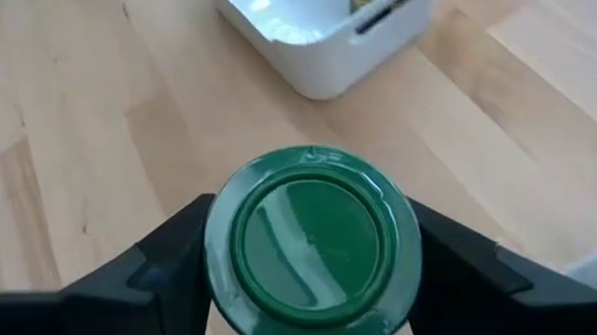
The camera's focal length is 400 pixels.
Now determine: the spot at [68, 118] or the green-lidded jar at pixel [313, 242], which is farther from the camera? the spot at [68, 118]
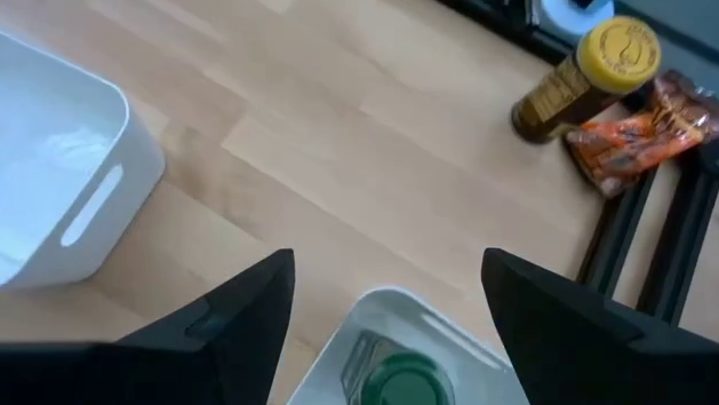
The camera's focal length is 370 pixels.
Now determine: the red-orange packet at pixel [641, 128] or the green-lidded jar at pixel [405, 381], which is farther from the camera? the red-orange packet
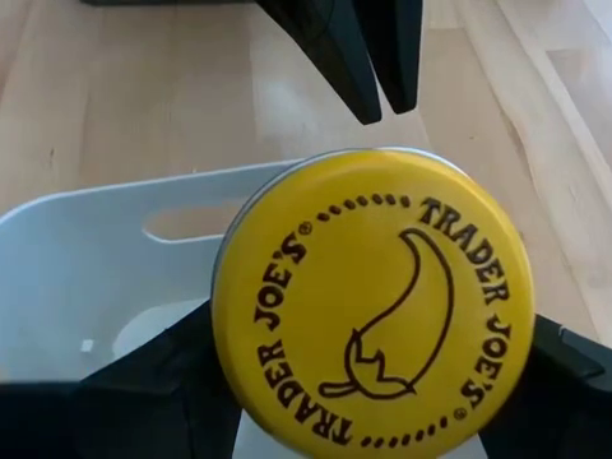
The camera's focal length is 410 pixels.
Now determine: the spot at [482, 97] or the yellow-lidded jar at pixel [370, 300], which is farther from the camera? the spot at [482, 97]
